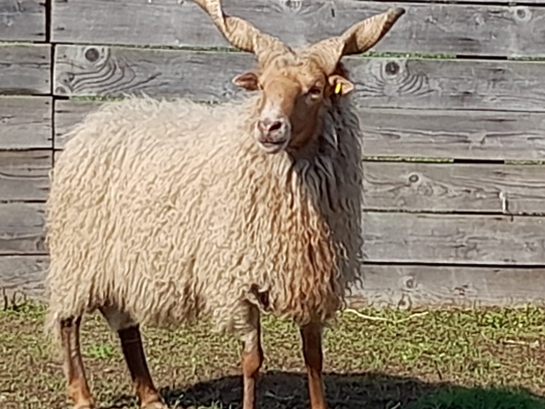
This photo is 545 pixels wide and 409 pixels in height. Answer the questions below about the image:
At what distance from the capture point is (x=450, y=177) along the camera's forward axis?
24.5 ft

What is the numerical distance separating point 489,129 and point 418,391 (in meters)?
1.66

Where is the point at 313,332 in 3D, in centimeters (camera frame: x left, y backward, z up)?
(-14, -556, -44)

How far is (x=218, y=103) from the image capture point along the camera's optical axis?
738 centimetres

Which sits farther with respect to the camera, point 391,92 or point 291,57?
point 391,92

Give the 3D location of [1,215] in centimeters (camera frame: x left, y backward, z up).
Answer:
(123, -744, -5)

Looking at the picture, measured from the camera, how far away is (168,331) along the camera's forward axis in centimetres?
718

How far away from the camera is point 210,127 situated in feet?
19.1

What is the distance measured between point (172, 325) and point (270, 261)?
588mm

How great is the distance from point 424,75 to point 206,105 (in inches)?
55.7

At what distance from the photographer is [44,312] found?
7.42 metres

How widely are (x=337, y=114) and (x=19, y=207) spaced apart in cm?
244

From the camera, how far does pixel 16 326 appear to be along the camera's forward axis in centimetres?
719

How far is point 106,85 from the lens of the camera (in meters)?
7.44

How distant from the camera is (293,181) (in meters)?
5.41

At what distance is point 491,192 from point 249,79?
2487mm

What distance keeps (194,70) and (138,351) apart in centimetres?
186

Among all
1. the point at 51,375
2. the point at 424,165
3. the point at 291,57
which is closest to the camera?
the point at 291,57

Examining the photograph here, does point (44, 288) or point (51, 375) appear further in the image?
point (44, 288)

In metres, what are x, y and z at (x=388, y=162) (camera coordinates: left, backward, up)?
(-0.53, -7.46, 0.19)

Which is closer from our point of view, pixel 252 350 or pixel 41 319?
pixel 252 350

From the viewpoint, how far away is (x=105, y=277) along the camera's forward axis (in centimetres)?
585

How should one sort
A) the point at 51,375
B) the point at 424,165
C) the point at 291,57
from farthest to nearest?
the point at 424,165 → the point at 51,375 → the point at 291,57
